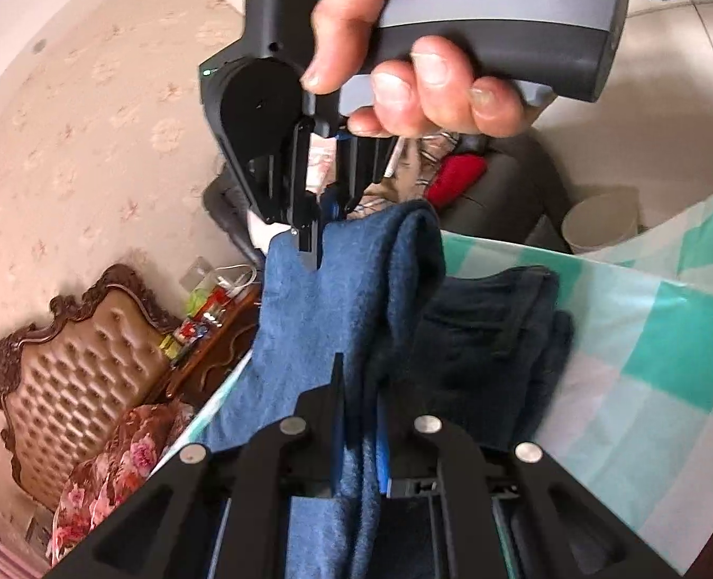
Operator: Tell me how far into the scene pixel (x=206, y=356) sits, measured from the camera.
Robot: 110.3 centimeters.
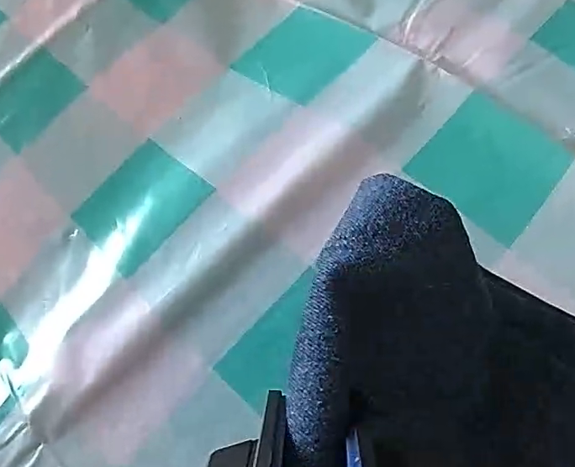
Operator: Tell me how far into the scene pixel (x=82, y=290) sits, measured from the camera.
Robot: 21.5 centimeters.
